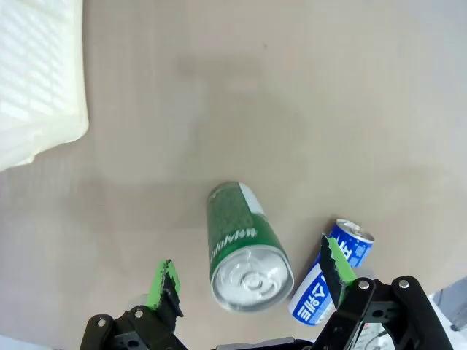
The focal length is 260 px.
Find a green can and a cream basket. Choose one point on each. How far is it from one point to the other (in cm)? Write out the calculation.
Green can: at (244, 251), depth ≈ 14.6 cm
Cream basket: at (39, 81), depth ≈ 14.0 cm
Gap in the image plane ≈ 18.1 cm
Depth gap = 14.6 - 14.0 = 0.6 cm
Distance = sqrt(gap in the image plane^2 + depth gap^2) = sqrt(18.1^2 + 0.6^2) = 18.1 cm
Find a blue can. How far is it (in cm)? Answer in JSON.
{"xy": [311, 296], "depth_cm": 28.3}
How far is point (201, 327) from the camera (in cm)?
32.7
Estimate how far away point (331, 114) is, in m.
0.261
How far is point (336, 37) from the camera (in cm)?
23.7
